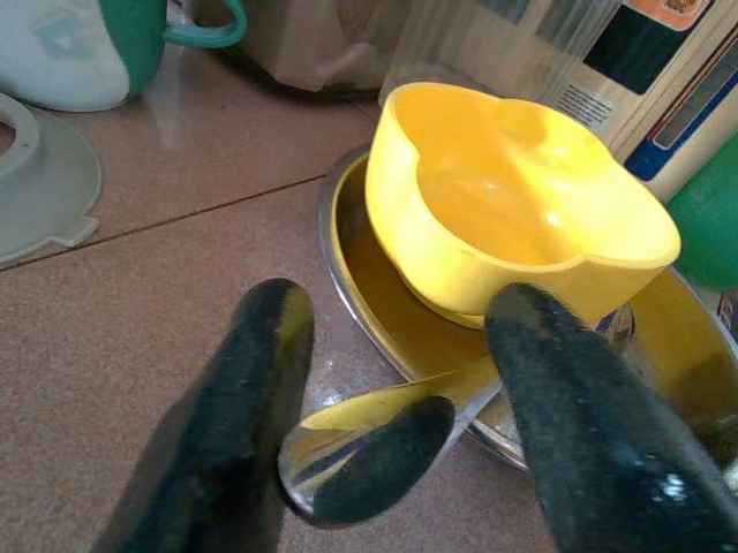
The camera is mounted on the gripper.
Where in the image can you see the metal spoon? [379, 429]
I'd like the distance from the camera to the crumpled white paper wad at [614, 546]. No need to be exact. I can't see the crumpled white paper wad here.
